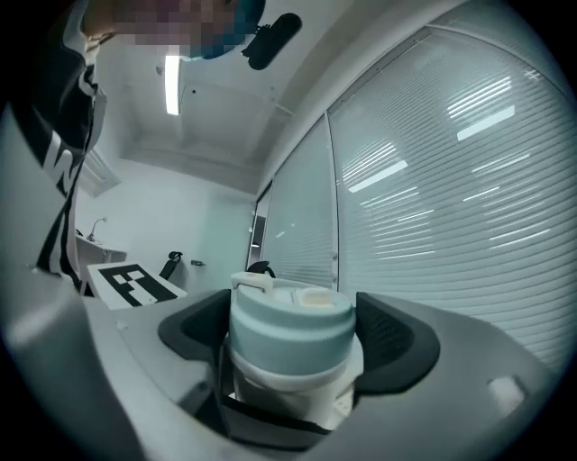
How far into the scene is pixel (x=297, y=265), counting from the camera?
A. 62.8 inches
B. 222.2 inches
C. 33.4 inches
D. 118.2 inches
C
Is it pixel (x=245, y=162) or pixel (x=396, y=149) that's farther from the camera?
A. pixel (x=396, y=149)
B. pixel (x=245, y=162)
B
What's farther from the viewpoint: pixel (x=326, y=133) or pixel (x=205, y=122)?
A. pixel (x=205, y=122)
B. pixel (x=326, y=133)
A
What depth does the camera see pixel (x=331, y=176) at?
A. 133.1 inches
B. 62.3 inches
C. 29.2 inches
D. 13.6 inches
C
